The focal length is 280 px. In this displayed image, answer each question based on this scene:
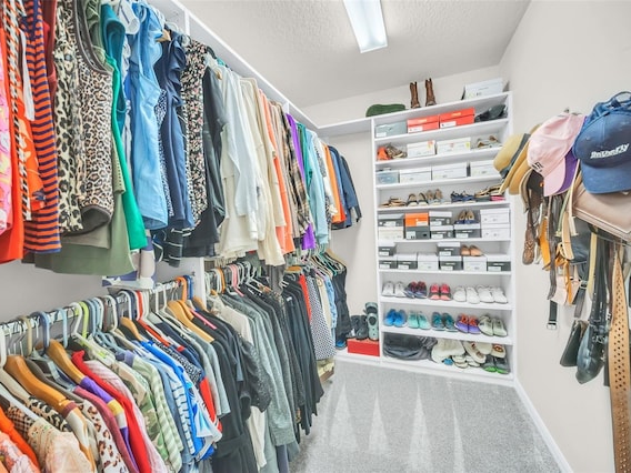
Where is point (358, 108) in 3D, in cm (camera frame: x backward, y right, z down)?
(-290, 43, -130)

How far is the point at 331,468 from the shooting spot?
150 cm

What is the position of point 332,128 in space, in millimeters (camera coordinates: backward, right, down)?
(-2724, 157, -1040)

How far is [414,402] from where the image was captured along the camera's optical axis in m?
2.04

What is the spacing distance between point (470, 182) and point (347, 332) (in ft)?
5.76

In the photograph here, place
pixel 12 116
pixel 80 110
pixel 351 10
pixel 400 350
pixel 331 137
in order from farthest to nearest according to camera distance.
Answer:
pixel 331 137 → pixel 400 350 → pixel 351 10 → pixel 80 110 → pixel 12 116

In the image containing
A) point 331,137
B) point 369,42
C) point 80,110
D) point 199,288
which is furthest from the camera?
point 331,137

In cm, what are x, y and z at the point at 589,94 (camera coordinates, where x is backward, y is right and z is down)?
(-119, 109, -57)

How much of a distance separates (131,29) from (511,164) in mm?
1533

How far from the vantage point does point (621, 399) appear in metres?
0.88

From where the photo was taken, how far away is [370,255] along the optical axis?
293cm

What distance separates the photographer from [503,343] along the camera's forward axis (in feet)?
7.46

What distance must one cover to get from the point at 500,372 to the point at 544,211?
1.61 m

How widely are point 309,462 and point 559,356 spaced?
4.68 ft

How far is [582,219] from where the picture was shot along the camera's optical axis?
0.95 m

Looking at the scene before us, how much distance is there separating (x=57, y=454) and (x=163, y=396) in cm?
26

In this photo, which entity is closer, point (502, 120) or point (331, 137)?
point (502, 120)

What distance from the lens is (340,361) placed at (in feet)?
8.82

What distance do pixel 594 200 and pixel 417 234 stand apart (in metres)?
1.58

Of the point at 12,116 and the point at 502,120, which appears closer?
the point at 12,116

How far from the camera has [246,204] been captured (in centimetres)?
104

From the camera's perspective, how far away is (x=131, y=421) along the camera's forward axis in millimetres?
654

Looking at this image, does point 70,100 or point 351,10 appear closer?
point 70,100
